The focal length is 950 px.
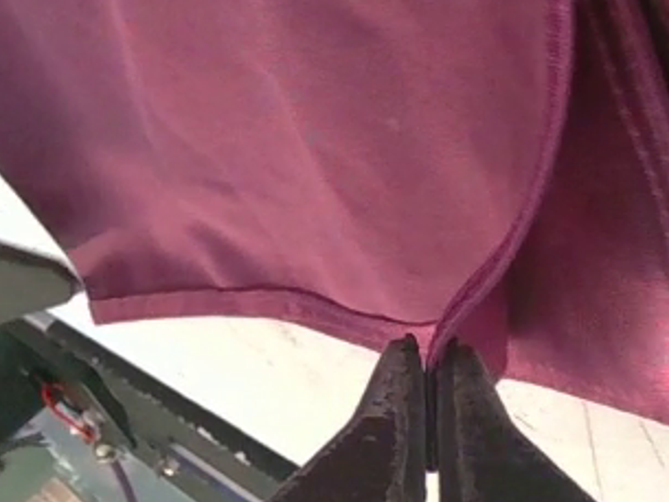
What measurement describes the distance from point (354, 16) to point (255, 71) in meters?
0.037

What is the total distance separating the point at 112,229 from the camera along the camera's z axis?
0.303m

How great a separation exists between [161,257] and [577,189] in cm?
17.9

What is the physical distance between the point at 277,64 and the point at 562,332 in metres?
0.071

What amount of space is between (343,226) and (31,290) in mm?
139

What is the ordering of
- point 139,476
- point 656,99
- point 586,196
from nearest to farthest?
point 656,99, point 586,196, point 139,476

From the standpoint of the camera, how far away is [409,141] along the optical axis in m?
0.163

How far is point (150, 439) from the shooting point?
551 millimetres

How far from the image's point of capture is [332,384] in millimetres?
291

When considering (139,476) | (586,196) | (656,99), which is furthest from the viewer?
(139,476)

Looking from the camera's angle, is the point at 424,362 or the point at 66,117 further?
the point at 66,117

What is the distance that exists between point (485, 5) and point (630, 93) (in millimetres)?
25

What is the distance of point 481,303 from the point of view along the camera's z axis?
16.0cm

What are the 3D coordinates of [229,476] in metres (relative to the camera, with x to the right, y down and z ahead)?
(-0.051, 0.112, 0.478)

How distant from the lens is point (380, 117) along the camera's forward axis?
0.538 feet

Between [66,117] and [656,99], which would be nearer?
[656,99]

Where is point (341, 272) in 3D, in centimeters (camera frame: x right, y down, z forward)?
(0.2, 0.5, 21.6)

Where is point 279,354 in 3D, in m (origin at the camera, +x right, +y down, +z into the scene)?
(-0.017, 0.033, 0.305)

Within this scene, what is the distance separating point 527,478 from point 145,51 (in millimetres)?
148

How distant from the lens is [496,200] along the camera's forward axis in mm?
157

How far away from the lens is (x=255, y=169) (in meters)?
0.216

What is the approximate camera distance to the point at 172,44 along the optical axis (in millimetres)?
200

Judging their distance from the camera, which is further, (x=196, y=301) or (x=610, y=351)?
(x=196, y=301)
